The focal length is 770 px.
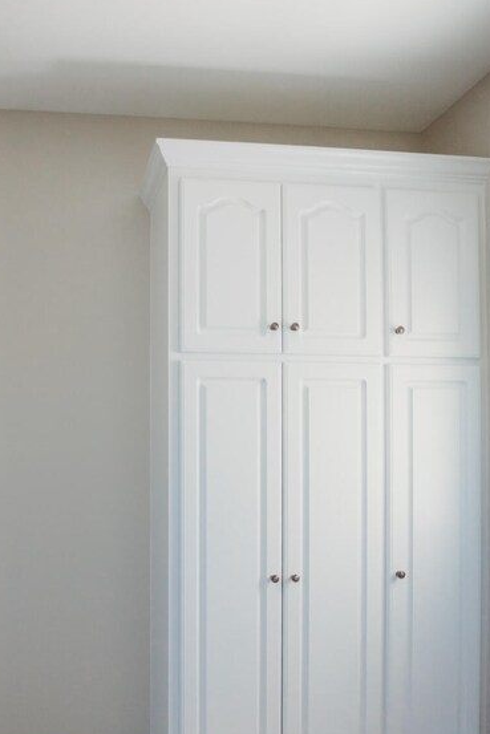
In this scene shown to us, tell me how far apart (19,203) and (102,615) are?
1.72m

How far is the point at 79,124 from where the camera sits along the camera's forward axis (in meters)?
3.29

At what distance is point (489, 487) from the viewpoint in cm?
297

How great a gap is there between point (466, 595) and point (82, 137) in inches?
93.9

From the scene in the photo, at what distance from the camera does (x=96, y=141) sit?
10.8ft

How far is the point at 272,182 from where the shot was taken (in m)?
2.90

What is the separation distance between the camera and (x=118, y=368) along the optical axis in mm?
3187

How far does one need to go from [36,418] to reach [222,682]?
4.21 ft

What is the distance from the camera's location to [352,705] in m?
2.75

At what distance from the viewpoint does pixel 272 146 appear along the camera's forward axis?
2863mm

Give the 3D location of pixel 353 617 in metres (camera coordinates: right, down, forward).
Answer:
(0.40, 0.93, 2.78)

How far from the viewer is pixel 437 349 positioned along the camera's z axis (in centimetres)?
299

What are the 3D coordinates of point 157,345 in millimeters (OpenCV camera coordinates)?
(-348, -79, 3050)

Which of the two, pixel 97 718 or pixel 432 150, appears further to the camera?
pixel 432 150

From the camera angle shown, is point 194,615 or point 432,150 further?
point 432,150

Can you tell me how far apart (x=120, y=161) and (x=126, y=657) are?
207 centimetres

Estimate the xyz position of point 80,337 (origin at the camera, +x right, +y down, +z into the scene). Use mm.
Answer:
(-680, -117, 3166)

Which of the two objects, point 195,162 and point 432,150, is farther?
point 432,150

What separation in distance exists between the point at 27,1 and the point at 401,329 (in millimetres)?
1663

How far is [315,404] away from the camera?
2836 mm

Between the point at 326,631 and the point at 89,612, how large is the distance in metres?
0.98
